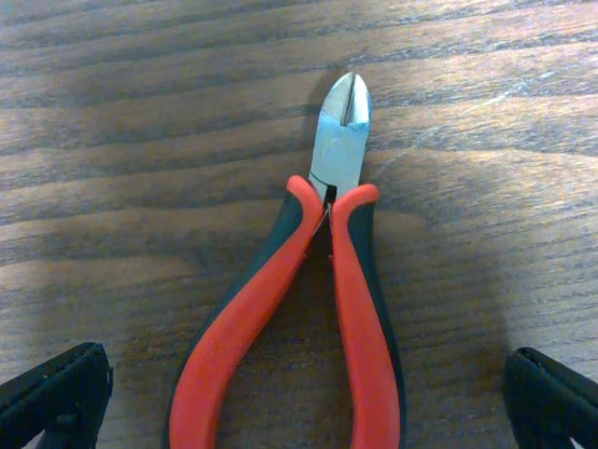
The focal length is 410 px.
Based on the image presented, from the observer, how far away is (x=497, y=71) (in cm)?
10.8

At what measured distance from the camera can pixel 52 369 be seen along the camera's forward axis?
0.08 metres

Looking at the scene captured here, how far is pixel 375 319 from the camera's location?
9.2 cm

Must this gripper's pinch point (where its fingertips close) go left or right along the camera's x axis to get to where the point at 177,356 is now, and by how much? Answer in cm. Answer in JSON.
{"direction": "left", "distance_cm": 3.3}

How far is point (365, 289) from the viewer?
0.09 meters

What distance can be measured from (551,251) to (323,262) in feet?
0.19

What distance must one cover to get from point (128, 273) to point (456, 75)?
103 mm

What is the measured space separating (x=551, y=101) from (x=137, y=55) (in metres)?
0.12

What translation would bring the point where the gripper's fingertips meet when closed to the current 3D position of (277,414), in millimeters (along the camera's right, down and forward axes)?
(-7, 14, 6)

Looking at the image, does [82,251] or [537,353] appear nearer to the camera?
[537,353]

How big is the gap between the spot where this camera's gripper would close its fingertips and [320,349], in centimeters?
0.8

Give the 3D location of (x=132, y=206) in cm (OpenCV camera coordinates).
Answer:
(-4.5, -0.5, 11.1)

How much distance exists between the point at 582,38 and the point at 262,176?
95 mm

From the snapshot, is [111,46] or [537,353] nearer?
[537,353]

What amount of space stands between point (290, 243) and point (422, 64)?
62 millimetres

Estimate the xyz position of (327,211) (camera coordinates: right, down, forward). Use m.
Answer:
(0.007, -0.003, 0.104)

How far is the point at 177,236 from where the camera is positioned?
0.358 ft

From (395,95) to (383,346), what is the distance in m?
0.07

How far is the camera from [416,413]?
98 millimetres

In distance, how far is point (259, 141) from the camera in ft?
0.36

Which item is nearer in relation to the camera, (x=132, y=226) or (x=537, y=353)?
(x=537, y=353)

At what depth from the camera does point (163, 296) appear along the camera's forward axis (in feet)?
0.35

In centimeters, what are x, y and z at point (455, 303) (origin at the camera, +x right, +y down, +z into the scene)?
(4.0, 2.0, 10.1)

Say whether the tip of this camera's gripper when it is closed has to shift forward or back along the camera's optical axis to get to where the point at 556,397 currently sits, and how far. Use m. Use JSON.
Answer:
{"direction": "back", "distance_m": 0.020}

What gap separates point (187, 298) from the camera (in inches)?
4.20
